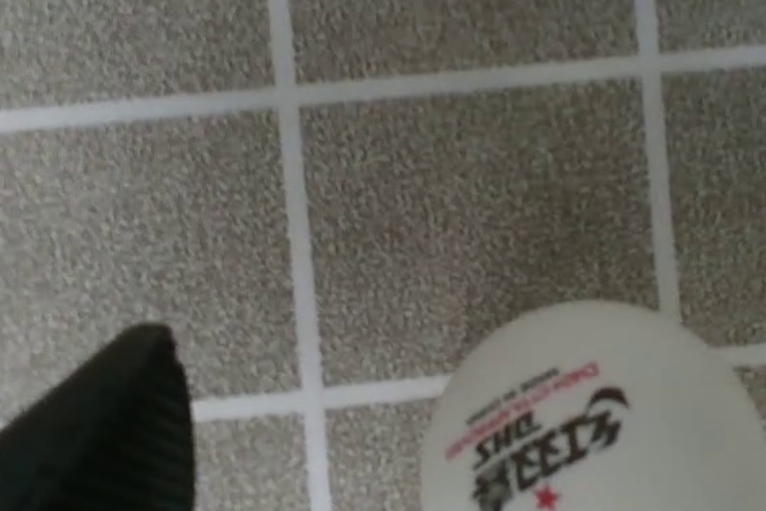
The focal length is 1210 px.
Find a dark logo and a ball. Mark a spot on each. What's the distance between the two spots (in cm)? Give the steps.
Dark logo: pixel (526, 451), depth ≈ 12.5 cm
Ball: pixel (599, 475), depth ≈ 12.3 cm
Difference in the image plane ≈ 0.7 cm
Depth difference = 12.5 − 12.3 = 0.2 cm
Straight-line distance = √(difference in the image plane² + depth difference²) = √(0.7² + 0.2²) = 0.7 cm
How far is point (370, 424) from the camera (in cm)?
15.6
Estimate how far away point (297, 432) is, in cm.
15.6
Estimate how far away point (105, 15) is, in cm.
15.3
